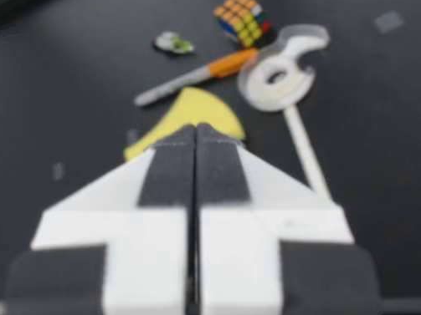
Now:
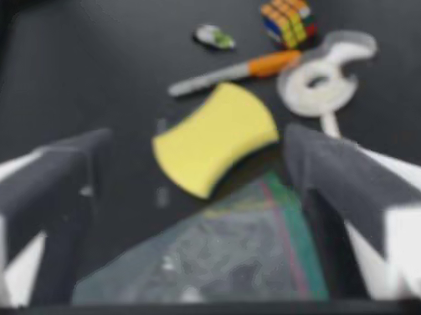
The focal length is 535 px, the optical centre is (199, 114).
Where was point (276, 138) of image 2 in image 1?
[242, 135]
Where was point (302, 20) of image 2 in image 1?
[255, 18]
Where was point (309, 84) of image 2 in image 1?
[268, 80]
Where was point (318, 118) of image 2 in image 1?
[281, 111]
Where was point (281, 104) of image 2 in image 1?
[244, 102]
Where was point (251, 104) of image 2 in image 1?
[214, 105]
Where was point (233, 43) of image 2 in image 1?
[192, 48]
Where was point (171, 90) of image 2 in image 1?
[137, 100]
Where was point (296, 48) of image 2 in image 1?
[253, 45]
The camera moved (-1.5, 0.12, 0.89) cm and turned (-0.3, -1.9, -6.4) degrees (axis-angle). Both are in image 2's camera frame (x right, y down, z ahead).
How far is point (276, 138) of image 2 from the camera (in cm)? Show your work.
Same point in image 1: (242, 135)
Lens distortion: small
With the camera's turn undone = (242, 135) rotated by (0.3, 1.9, 6.4) degrees = (257, 138)
Parallax in x = 257 - 276 = -19 px
Pixels from centre = 257 - 199 = 58 px
Depth = (focal length * move right - pixels from centre * move ahead) / parallax = (535 * (-1.5) - 58 * 0.89) / (-19) = (-802.5 - 51.62) / (-19) = -854.12 / (-19) = 45.0 cm
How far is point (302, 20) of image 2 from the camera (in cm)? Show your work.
Same point in image 1: (255, 18)
Lens distortion: small
With the camera's turn undone = (255, 18) rotated by (0.3, 1.9, 6.4) degrees = (284, 23)
Parallax in x = 284 - 302 = -18 px
Pixels from centre = 284 - 199 = 85 px
Depth = (focal length * move right - pixels from centre * move ahead) / parallax = (535 * (-1.5) - 85 * 0.89) / (-18) = (-802.5 - 75.65) / (-18) = -878.15 / (-18) = 48.8 cm
